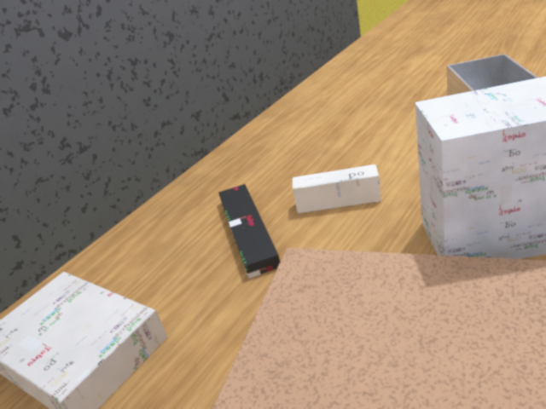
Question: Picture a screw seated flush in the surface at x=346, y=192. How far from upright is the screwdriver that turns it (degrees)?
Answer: 90

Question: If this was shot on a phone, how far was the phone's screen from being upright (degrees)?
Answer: 32

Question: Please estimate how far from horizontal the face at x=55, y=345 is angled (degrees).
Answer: 0

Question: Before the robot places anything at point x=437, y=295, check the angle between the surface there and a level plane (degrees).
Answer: 0

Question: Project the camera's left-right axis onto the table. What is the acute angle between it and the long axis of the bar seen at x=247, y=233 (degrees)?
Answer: 75

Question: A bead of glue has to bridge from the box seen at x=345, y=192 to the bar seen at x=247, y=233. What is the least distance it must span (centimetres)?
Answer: 3.5

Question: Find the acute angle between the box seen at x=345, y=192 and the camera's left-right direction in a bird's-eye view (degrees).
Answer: 2

